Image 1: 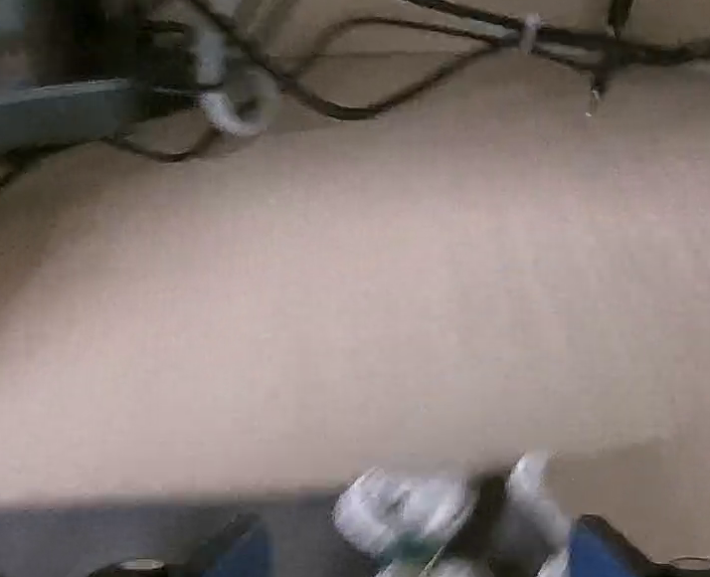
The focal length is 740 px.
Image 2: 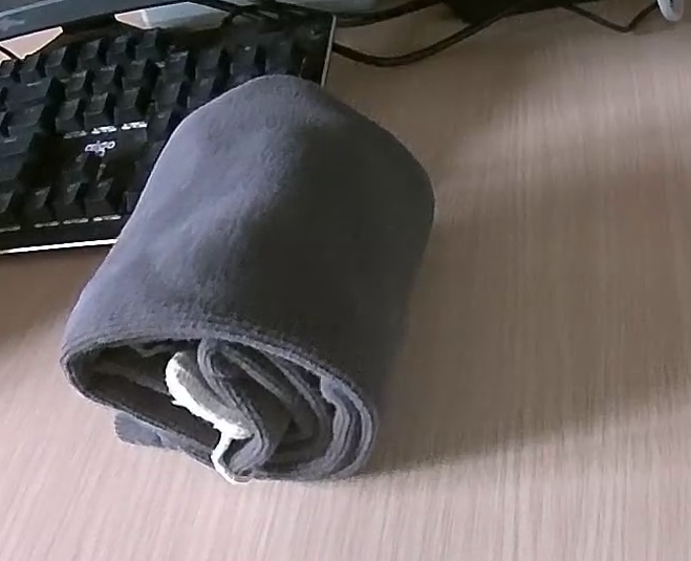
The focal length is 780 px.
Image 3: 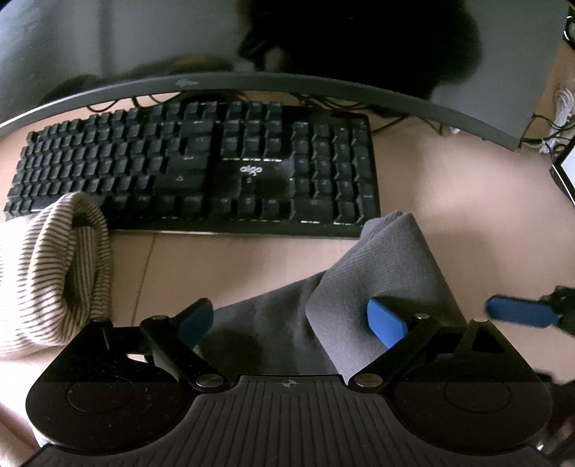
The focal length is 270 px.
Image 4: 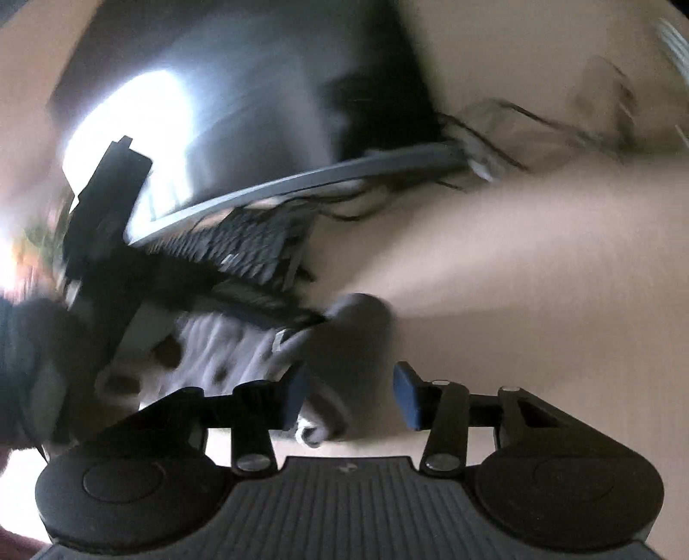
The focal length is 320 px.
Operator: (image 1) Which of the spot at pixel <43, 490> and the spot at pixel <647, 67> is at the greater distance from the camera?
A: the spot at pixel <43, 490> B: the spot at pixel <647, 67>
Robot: B
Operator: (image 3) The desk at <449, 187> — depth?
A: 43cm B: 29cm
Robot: B
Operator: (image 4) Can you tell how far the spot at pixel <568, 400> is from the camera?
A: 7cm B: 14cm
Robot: B
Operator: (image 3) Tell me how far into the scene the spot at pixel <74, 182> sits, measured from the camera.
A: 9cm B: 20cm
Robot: B
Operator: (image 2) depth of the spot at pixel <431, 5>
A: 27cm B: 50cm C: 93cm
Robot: B
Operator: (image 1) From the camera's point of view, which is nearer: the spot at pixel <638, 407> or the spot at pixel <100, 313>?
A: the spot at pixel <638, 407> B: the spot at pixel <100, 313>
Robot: A
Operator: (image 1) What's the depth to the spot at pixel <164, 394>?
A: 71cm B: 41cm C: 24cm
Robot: C
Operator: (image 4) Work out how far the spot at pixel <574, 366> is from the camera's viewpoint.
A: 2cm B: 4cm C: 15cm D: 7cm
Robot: C
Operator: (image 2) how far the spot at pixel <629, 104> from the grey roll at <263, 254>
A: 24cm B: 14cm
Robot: A
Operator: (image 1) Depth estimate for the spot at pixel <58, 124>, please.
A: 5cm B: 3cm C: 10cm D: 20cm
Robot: D
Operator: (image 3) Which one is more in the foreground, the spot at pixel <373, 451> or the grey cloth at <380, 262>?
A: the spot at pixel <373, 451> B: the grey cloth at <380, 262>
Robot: A
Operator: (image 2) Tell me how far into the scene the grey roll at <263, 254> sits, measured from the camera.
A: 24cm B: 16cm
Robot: A
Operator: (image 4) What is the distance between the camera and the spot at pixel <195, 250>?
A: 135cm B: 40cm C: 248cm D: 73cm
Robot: B
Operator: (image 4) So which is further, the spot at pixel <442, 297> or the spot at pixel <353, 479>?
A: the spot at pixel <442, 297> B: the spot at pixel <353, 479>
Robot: A
